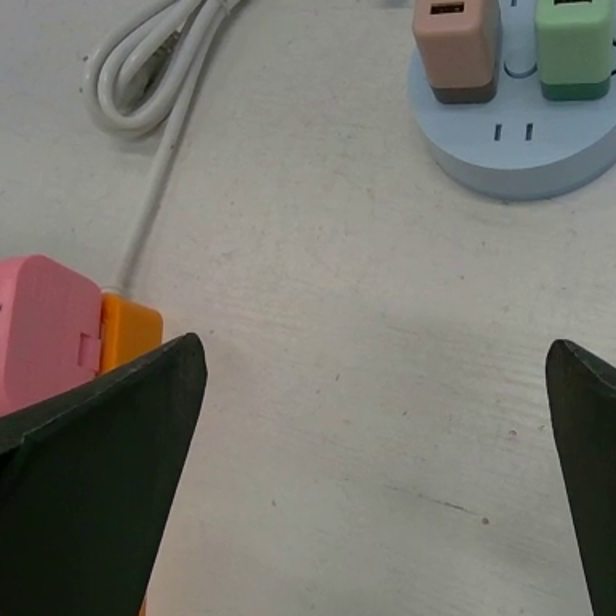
Would you say the claw sits to the right of the round blue socket hub?
no

Up or down in the image: which way must the brown adapter seen at (458, 34) move to reach the pink adapter seen at (36, 338)?
down

To get the round blue socket hub to the brown adapter seen at (458, 34), which way does it have to go in the frame: down or up?
up

